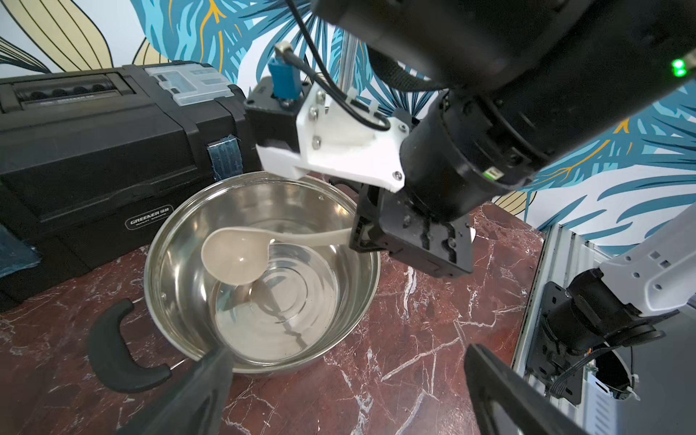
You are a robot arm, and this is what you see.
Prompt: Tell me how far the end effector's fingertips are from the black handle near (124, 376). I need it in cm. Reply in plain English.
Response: The black handle near (124, 376) sits 20.3 cm from the gripper's fingertips.

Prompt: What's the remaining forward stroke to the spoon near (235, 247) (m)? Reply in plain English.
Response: Projected onto the approach axis, the distance from the fingertips to the spoon near (235, 247) comes to 0.221 m.

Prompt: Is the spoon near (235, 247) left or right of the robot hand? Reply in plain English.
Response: The spoon near (235, 247) is positioned to the gripper's left.

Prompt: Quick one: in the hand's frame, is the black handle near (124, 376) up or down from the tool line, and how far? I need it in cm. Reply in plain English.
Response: The TCP, moving up or down in the end effector's frame to center on the black handle near (124, 376), needs to go 9.8 cm down.

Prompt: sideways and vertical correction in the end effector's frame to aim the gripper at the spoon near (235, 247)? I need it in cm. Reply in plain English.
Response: The alignment correction needed for the spoon near (235, 247) in the gripper's own frame is 15.4 cm left and 9.9 cm down.

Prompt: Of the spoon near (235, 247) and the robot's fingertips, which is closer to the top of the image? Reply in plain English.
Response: The spoon near (235, 247) is nearer the top of the image than the robot's fingertips.

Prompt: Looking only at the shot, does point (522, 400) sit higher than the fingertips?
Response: No.

